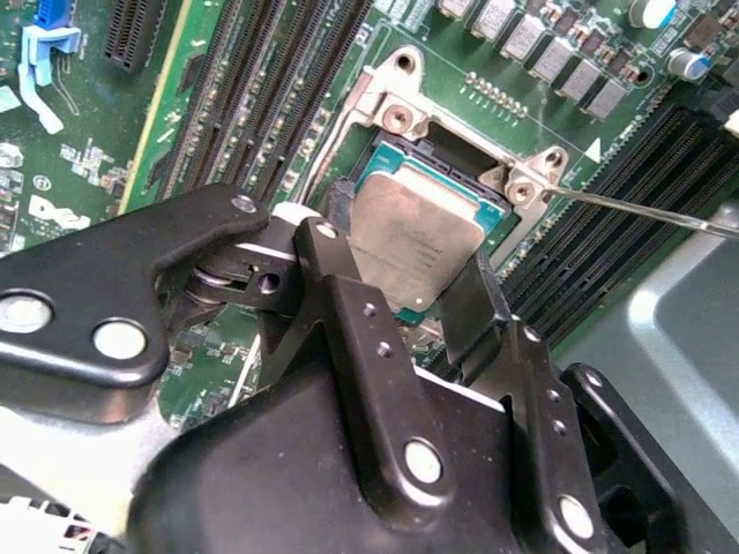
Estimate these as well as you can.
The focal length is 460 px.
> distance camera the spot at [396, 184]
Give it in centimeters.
13.5
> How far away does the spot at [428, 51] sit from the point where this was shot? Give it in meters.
0.125
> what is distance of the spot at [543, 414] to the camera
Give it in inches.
3.4
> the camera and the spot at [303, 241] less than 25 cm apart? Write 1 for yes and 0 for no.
1
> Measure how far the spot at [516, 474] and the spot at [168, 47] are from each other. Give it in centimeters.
13.3
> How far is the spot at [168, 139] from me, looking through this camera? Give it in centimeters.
12.3
